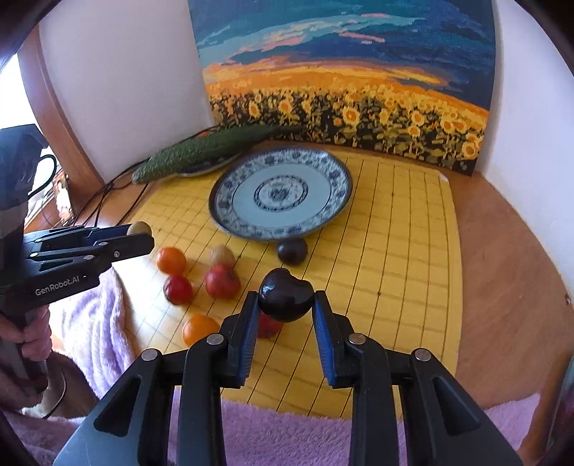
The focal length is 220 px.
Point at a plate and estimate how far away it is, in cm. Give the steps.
Location: (276, 194)
Edges: (209, 207), (351, 180)
Size in the image = √((351 - 209)² + (207 - 180)²) = 145 px
Physical size ≈ 17.3 cm
Depth = focal length · physical size / size in the image = 220 · 17.3 / 145 = 26.2 cm
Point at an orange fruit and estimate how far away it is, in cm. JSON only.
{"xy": [200, 326], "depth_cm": 15.4}
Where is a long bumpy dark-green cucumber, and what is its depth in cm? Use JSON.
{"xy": [228, 141], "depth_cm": 30.1}
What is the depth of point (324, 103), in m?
0.292
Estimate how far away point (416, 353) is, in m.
0.062
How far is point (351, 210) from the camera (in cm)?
24.2
